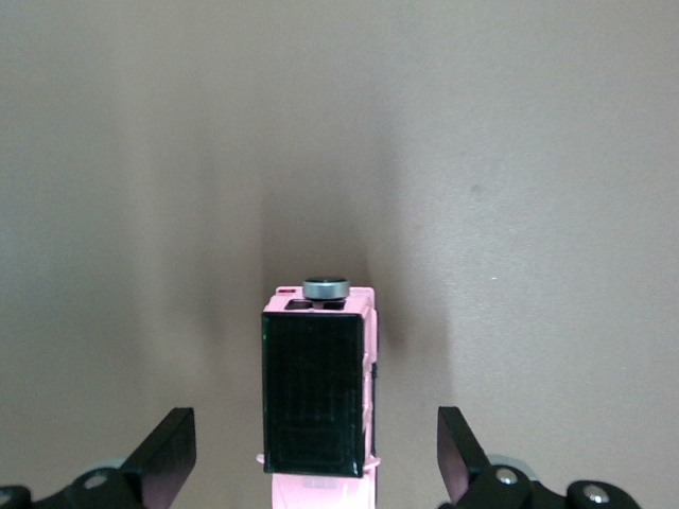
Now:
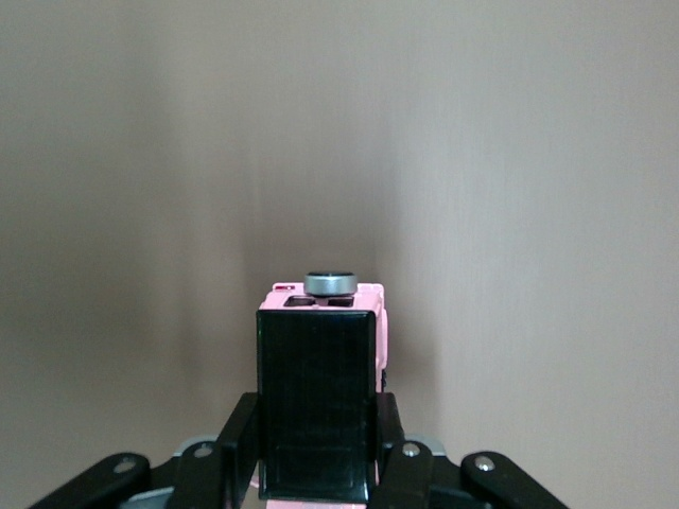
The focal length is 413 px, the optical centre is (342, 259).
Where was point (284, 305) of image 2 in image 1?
moved
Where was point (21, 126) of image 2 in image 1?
[94, 426]
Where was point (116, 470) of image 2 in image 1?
on the gripper
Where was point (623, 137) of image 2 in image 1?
[598, 462]
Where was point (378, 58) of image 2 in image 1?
[392, 389]
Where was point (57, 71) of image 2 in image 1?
[123, 384]
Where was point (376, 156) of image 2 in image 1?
[391, 467]
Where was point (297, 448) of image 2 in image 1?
moved
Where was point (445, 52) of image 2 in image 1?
[448, 387]
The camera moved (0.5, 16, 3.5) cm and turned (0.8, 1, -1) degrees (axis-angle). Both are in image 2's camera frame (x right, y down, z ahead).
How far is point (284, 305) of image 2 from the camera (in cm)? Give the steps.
Same point in image 1: it moved, so can't triangulate
Depth ≈ 13.4 cm
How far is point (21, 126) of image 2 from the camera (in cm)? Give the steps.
Same point in image 1: (94, 426)
Lens distortion: small
With the camera's turn undone = (94, 426) rotated by (-0.8, -1, 1) degrees = (80, 430)
Parallax in y = 430 - 126 = 304 px
Pixels from centre = 430 - 259 = 171 px
Depth = (focal length · move down - pixels from centre · move ahead) / parallax = (413 · 16 - 171 · 3.5) / 304 = (6608 - 598.5) / 304 = 6009.5 / 304 = 19.8 cm
